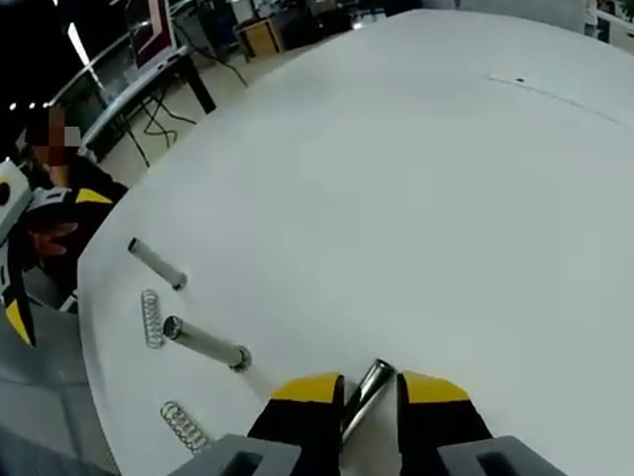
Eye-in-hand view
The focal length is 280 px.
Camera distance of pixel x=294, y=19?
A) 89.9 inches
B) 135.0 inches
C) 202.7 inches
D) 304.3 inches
B) 135.0 inches
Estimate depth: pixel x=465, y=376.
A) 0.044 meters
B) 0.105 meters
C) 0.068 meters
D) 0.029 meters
B) 0.105 meters
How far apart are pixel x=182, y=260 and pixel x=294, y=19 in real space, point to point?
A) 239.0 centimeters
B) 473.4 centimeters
B) 473.4 centimeters
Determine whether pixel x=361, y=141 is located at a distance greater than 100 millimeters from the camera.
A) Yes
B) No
A) Yes
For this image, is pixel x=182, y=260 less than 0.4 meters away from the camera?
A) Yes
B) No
A) Yes
